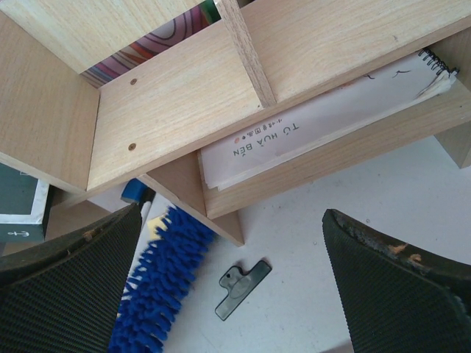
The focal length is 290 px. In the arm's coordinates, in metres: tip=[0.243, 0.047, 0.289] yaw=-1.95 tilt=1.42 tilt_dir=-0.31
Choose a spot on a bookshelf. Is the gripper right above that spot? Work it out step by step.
Bookshelf: pixel (196, 93)
Spot straight below the gripper: (322, 295)
Offset right in the image ≈ -0.053 m
Offset up in the image ≈ 0.141 m
Image right, in the arm's axes = (cos(yaw), sin(yaw)) = (cos(-1.95), sin(-1.95)) = (-0.370, -0.929)
Image up, in the arm's axes = (-sin(yaw), cos(yaw)) = (0.929, -0.370)
Move = offset right × image right + offset up × image up = -0.053 × (-0.370, -0.929) + 0.141 × (0.929, -0.370) = (0.151, -0.003) m
New position = tip + move = (0.243, 0.047) + (0.151, -0.003) = (0.394, 0.044) m
Distance to move = √(0.151² + (-0.003)²) = 0.151 m
Lined up (within 0.02 m)? 0.151 ≥ 0.02, so no
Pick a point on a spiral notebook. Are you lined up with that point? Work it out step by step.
Spiral notebook: pixel (414, 79)
Spot straight below the gripper: (322, 295)
Offset right in the image ≈ 0.143 m
Offset up in the image ≈ 0.186 m
Image right, in the arm's axes = (cos(yaw), sin(yaw)) = (cos(-1.95), sin(-1.95)) = (-0.370, -0.929)
Image up, in the arm's axes = (-sin(yaw), cos(yaw)) = (0.929, -0.370)
Move = offset right × image right + offset up × image up = 0.143 × (-0.370, -0.929) + 0.186 × (0.929, -0.370) = (0.120, -0.202) m
New position = tip + move = (0.243, 0.047) + (0.120, -0.202) = (0.363, -0.155) m
Distance to move = √(0.120² + (-0.202)²) = 0.235 m
Lined up (within 0.02 m)? 0.235 ≥ 0.02, so no
